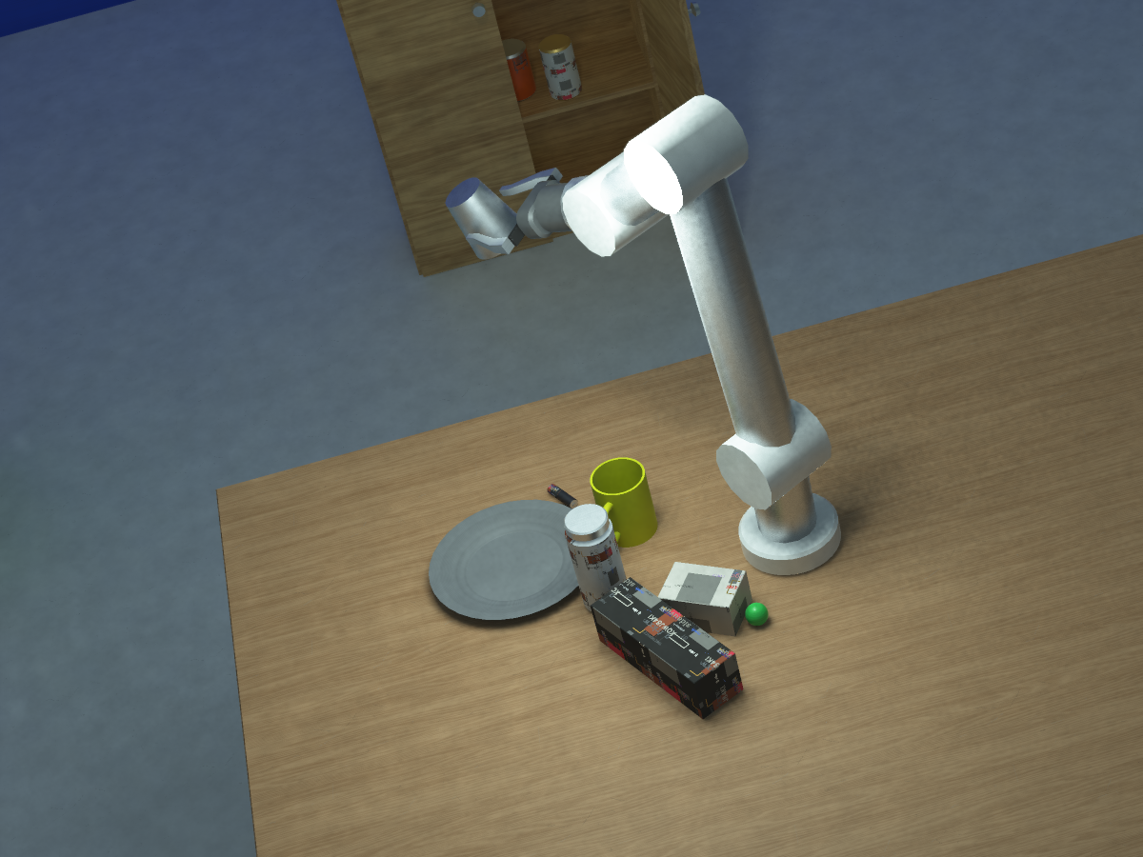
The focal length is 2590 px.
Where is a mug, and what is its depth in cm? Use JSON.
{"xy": [625, 500], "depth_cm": 335.5}
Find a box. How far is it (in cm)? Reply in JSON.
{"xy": [667, 647], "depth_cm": 316.1}
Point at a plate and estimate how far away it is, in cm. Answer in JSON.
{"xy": [505, 561], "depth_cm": 343.0}
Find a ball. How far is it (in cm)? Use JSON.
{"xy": [756, 613], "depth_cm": 323.1}
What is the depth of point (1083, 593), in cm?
317.9
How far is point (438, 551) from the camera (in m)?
3.451
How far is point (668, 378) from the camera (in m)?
3.655
